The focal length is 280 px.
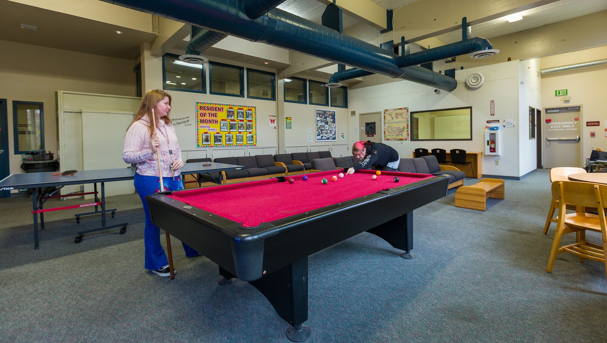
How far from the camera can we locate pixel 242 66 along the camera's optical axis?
763 centimetres

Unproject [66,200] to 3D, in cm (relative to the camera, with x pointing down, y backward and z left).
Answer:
(60, -581, 488)

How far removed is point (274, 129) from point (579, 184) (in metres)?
7.01

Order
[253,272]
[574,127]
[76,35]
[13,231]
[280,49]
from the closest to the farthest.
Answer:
[253,272]
[13,231]
[76,35]
[280,49]
[574,127]

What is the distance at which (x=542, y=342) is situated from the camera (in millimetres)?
1589

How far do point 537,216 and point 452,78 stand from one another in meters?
5.41

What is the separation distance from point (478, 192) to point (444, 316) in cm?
333

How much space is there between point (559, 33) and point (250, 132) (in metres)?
8.07

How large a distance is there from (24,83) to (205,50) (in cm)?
396

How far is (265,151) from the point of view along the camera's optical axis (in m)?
8.23

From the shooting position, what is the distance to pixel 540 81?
9.15 m

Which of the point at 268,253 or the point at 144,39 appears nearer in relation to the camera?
the point at 268,253

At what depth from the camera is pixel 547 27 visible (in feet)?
23.0

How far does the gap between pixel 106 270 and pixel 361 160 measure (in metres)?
3.25

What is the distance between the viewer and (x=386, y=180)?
2887mm

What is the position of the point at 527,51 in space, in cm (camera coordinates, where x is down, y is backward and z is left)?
(-311, -732, -580)

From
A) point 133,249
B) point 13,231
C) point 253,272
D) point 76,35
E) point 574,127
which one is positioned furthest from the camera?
point 574,127

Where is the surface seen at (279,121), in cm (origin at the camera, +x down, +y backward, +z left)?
(-150, -845, 73)

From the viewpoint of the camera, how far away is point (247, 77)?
7.79 meters

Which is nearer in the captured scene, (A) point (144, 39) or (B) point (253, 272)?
(B) point (253, 272)

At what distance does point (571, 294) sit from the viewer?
2078 mm

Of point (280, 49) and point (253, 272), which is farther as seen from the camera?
point (280, 49)

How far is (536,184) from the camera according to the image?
6730 millimetres
